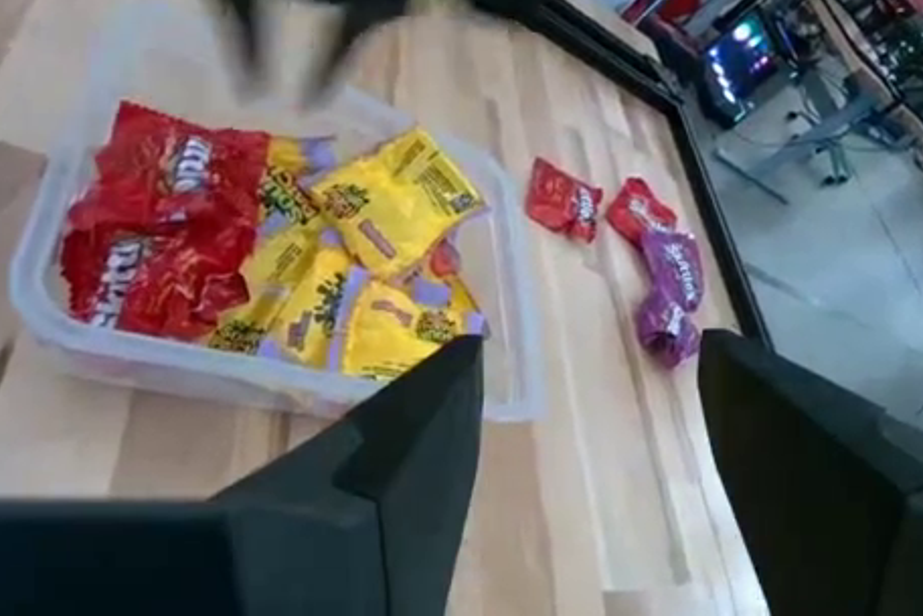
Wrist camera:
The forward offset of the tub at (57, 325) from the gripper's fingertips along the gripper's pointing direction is 0.095 meters.
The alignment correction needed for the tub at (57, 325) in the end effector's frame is 0.166 meters to the left and 0.042 meters down.
